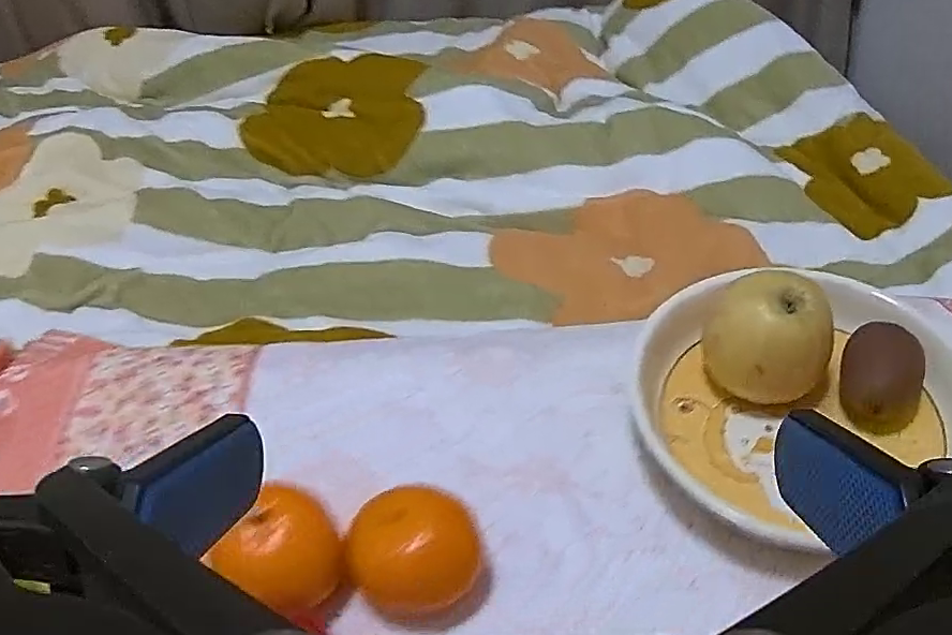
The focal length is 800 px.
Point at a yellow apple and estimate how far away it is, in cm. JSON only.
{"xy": [772, 324], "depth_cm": 39.2}
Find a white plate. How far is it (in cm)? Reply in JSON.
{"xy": [670, 334], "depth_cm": 44.0}
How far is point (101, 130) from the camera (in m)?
1.019
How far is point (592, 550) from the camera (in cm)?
35.3
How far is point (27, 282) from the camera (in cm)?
78.7
